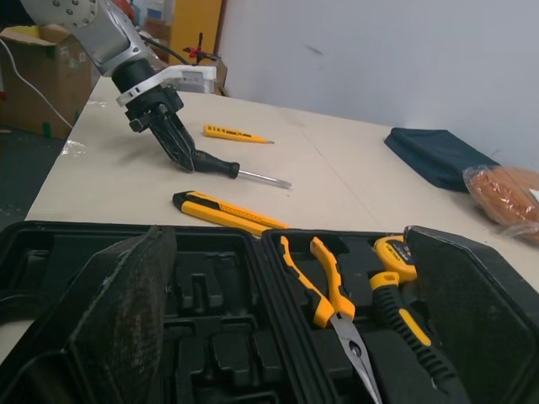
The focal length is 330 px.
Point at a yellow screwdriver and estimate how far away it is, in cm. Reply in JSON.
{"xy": [212, 130], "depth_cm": 52.6}
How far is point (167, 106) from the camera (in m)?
0.38
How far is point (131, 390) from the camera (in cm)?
6.4
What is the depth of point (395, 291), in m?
0.28
